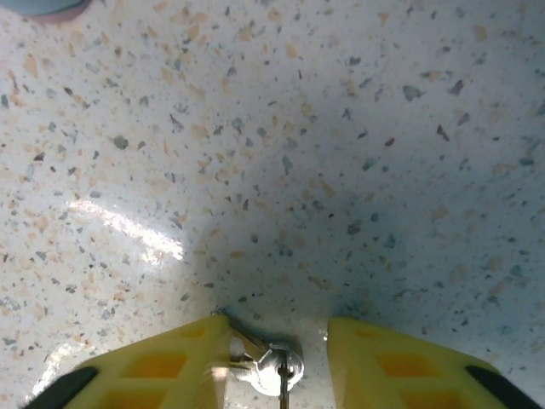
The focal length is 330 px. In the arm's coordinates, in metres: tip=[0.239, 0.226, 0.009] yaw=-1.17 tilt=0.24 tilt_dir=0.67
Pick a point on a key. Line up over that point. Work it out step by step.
Key: pixel (274, 362)
Spot straight below the gripper: (278, 330)
Offset right in the picture ≈ -0.001 m
Offset up in the picture ≈ -0.010 m
Picture right, in the arm's axes = (cos(yaw), sin(yaw)) = (cos(-1.17), sin(-1.17)) = (0.390, -0.921)
Picture up, in the arm's axes = (-sin(yaw), cos(yaw)) = (0.921, 0.390)
Move = offset right × picture right + offset up × picture up = -0.001 × (0.390, -0.921) + (-0.010) × (0.921, 0.390) = (-0.010, -0.003) m
Goal = tip + move = (0.239, 0.226) + (-0.010, -0.003) = (0.229, 0.223) m
Length of the move = √((-0.010)² + (-0.003)²) = 0.010 m
Lined up before moving (within 0.02 m)? 0.010 < 0.02, so yes
